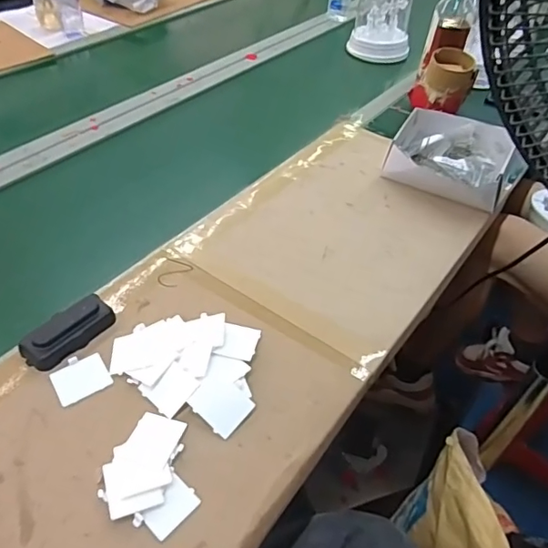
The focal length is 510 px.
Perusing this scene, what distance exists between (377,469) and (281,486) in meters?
0.764

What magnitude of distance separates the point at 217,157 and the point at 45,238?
1.089 ft

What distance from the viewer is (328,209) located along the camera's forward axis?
2.657 feet

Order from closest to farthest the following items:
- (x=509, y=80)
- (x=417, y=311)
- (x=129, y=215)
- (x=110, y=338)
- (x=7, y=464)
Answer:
(x=509, y=80)
(x=7, y=464)
(x=110, y=338)
(x=417, y=311)
(x=129, y=215)

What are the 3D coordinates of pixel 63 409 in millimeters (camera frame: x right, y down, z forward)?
(-222, 142, 535)

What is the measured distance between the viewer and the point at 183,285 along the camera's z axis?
677mm

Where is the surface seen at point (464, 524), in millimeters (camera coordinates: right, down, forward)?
(227, 299, 631)

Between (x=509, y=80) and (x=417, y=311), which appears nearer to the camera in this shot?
(x=509, y=80)

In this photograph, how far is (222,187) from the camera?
2.956ft

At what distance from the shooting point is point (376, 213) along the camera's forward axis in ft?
2.670

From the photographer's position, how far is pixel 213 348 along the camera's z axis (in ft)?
1.897

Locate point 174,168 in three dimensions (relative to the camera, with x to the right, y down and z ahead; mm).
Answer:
(-174, -184, 875)

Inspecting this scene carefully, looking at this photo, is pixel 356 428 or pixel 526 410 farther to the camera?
pixel 356 428

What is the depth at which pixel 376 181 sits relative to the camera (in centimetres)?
87.4

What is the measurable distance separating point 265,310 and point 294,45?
0.898 meters

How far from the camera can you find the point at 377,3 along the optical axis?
123.7 cm

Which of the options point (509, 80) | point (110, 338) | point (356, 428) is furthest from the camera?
point (356, 428)

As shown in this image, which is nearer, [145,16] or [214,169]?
[214,169]

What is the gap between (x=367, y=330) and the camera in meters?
0.644

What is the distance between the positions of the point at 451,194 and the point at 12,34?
1162mm

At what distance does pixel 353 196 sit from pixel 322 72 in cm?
58.3

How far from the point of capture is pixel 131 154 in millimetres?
844

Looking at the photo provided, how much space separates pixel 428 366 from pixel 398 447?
19.8 centimetres
